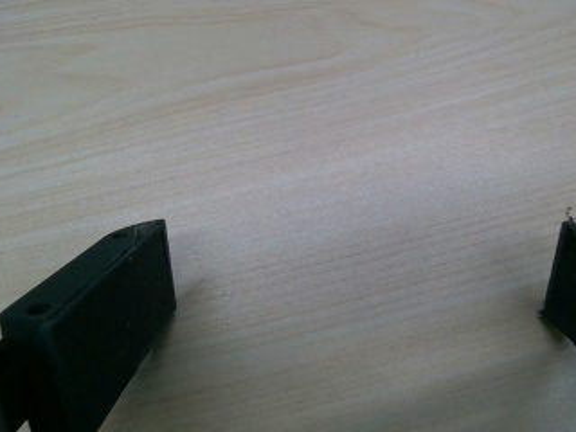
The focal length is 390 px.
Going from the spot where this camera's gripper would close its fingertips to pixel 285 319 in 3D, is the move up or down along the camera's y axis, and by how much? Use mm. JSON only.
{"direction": "down", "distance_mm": 18}

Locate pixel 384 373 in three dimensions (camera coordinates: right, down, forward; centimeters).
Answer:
(2.3, 3.7, 8.9)

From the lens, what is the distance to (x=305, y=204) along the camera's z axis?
0.11m

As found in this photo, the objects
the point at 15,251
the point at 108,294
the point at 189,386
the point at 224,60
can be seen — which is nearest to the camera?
the point at 108,294

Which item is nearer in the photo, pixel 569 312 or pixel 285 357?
pixel 569 312

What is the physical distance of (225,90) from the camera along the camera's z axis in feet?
0.44

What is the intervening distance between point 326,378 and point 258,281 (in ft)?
0.10

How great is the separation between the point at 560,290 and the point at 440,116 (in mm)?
67

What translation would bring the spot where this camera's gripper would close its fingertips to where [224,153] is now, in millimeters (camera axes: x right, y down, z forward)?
(-40, -27, 10)

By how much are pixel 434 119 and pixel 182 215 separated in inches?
3.24

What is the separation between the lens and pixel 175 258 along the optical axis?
0.11 m

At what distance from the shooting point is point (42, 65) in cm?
14.8

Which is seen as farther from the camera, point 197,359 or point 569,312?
point 197,359

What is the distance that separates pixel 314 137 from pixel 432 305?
61mm

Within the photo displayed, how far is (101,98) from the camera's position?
0.14 meters

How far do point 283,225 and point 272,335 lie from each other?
0.097 feet

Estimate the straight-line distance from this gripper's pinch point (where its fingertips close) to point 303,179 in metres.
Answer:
0.02

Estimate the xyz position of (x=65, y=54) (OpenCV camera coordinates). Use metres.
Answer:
(-0.081, -0.059, 0.150)

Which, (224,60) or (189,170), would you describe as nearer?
(189,170)

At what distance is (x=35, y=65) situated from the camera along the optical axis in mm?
148

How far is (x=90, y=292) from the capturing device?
65mm

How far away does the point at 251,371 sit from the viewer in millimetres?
93

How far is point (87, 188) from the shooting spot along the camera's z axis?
0.12 m

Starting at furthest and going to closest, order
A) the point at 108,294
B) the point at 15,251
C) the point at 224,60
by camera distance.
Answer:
1. the point at 224,60
2. the point at 15,251
3. the point at 108,294

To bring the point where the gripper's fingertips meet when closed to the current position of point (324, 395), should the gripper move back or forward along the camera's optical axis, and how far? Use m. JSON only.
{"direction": "back", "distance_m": 0.023}

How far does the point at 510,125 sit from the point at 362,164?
1.94 inches

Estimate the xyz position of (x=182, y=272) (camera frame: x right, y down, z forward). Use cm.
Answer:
(-2.8, 1.5, 10.6)
